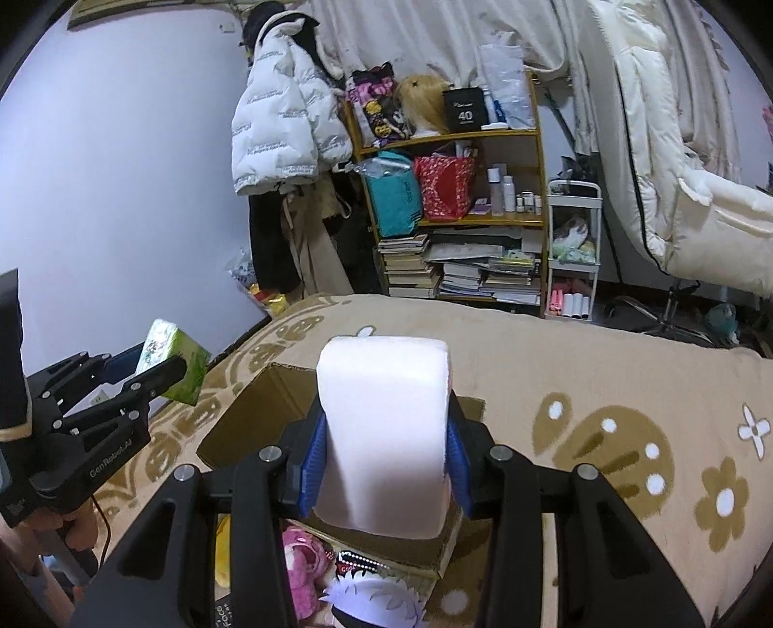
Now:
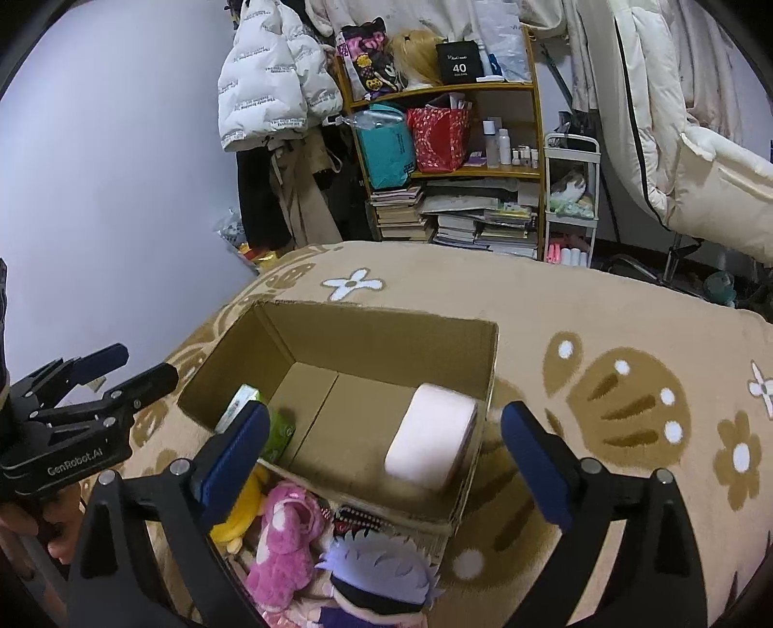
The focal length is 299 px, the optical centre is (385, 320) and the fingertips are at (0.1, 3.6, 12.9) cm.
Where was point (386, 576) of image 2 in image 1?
[379, 609]
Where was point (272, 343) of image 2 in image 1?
[284, 401]
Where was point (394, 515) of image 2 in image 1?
[388, 560]
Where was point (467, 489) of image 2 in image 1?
[452, 542]
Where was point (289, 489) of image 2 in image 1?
[297, 534]
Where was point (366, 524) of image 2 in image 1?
[365, 566]
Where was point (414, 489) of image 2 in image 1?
[407, 536]
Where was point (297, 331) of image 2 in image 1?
[307, 393]
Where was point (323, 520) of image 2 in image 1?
[327, 561]
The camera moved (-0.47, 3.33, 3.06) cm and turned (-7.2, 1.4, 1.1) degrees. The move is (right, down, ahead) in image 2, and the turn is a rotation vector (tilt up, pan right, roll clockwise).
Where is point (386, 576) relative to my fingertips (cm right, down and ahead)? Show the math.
In image 1: (379, 609)
Lens distortion: too large to triangulate
Estimated depth: about 13.4 cm
Right of the camera: about 0.0 cm
Down from the camera: about 15.9 cm
From the fingertips = (right, down, depth) - fingertips = (0.0, 15.9, 13.4) - (0.1, 3.6, 12.9) = (-0.1, 12.3, 0.5) cm
Would the fingertips close on that exact spot? no
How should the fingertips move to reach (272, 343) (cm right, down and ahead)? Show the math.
In image 1: (284, 401)
Lens distortion: too large to triangulate
Estimated depth: about 32.7 cm
Right of the camera: about -13.0 cm
Down from the camera: about 2.6 cm
From the fingertips = (right, down, depth) - fingertips = (-13.0, 2.6, 32.7) - (0.1, 3.6, 12.9) = (-13.1, -1.0, 19.8) cm
Would the fingertips close on that exact spot? no
